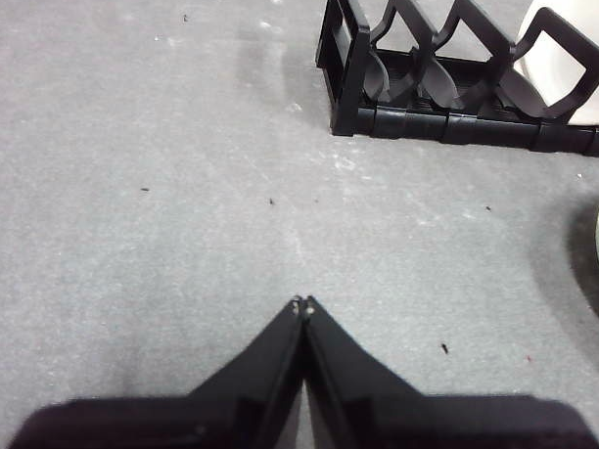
- How much farther off is the spot at pixel (211, 74) than the spot at pixel (82, 328), in centimeters? Reply in plain English.
- Along the optical axis, the spot at pixel (211, 74) is offset behind the spot at pixel (82, 328) by 16.5 cm.
- How much farther off is the spot at pixel (172, 96) than the spot at pixel (423, 380), in centimeters? Reply in plain English.
- Along the optical axis, the spot at pixel (172, 96) is offset behind the spot at pixel (423, 380) by 12.6 cm.
- How much farther off is the spot at pixel (256, 56) than the spot at pixel (17, 96), in centimeters? Reply in plain English.
- Along the optical axis, the spot at pixel (256, 56) is offset behind the spot at pixel (17, 96) by 9.7 cm.
